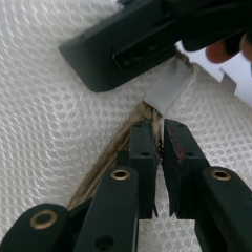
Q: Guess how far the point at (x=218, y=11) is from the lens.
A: Around 0.076 m
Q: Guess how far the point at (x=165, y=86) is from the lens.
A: Around 0.126 m
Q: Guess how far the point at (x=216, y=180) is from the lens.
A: Around 0.065 m
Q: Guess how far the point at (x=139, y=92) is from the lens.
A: Around 0.124 m
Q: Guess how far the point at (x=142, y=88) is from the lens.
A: Around 0.124 m
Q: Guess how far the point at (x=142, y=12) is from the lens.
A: Around 0.082 m
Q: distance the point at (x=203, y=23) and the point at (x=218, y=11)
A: Around 0.006 m
